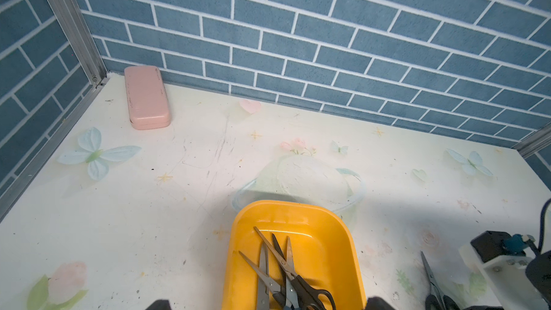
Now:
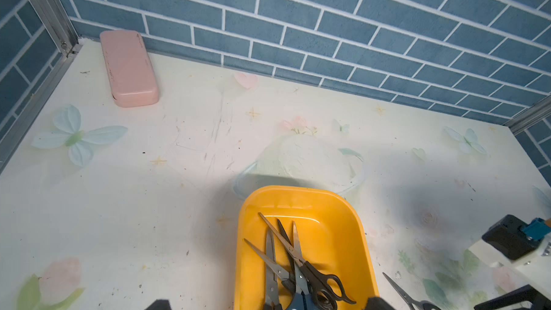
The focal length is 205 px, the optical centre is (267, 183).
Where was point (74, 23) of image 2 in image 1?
[104, 60]
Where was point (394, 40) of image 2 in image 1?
[389, 69]
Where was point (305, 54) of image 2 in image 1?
[305, 83]
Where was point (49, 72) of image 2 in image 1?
[80, 101]
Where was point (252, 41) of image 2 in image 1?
[256, 72]
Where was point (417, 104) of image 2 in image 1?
[418, 128]
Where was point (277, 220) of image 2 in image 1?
[271, 234]
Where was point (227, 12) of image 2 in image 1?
[234, 49]
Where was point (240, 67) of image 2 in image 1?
[246, 95]
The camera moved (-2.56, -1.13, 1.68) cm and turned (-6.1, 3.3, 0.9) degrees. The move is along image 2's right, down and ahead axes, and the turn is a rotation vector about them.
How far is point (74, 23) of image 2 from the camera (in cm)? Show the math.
Same point in image 1: (104, 60)
Lens distortion: small, but non-square pixels can throw off triangulation
Depth by eye ≈ 41.1 cm
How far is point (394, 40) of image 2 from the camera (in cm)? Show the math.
Same point in image 1: (389, 69)
Lens distortion: small, but non-square pixels can throw off triangulation
Depth by eye ≈ 43.3 cm
